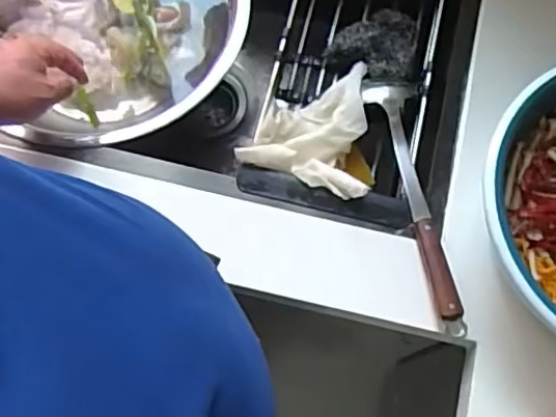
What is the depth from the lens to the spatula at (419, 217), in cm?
69.6
